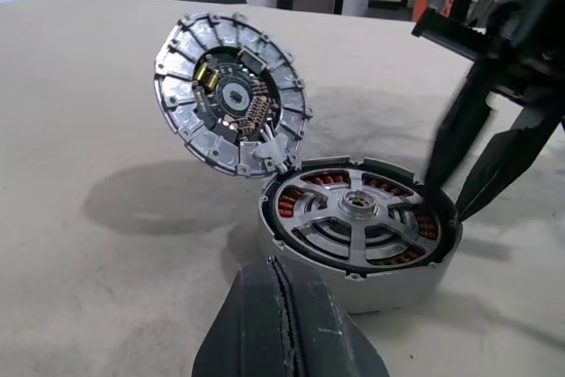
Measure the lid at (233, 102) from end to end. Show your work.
Physical size ≈ 8.1 cm
Edges: (210, 14), (253, 176)
Size in pixels = sqrt((253 - 210)^2 + (176 - 14)^2) = 168 px
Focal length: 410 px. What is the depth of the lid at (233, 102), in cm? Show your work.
Distance from the camera = focal length * physical size / size in pixels = 410 * 8.1 / 168 = 19.8 cm
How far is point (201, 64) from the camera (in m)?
0.20
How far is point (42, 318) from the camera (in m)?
0.17
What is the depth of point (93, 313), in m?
0.18
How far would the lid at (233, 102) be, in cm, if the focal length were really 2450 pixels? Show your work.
Distance from the camera = focal length * physical size / size in pixels = 2450 * 8.1 / 168 = 118.1 cm
